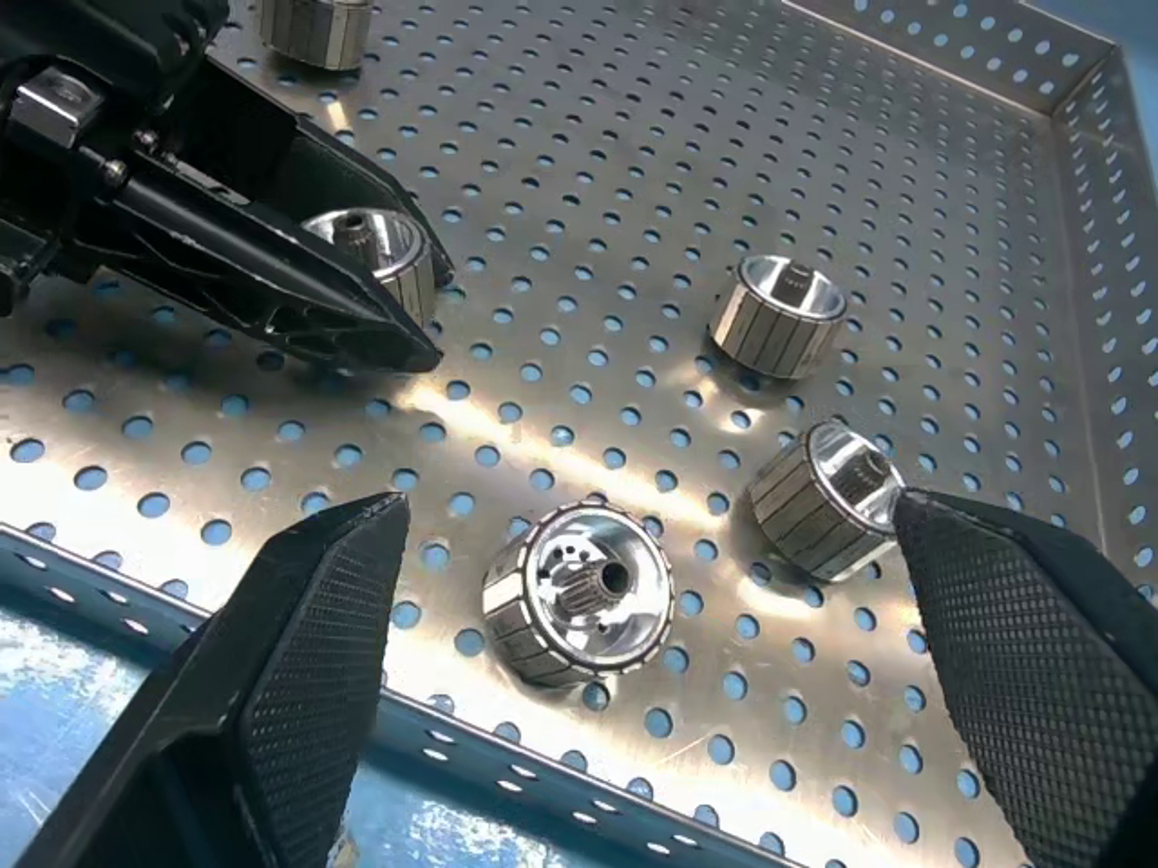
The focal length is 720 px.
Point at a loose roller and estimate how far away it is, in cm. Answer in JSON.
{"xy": [579, 594], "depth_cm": 14.1}
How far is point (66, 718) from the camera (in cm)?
13.0
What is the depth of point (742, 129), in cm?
30.2
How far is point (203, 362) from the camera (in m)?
0.173
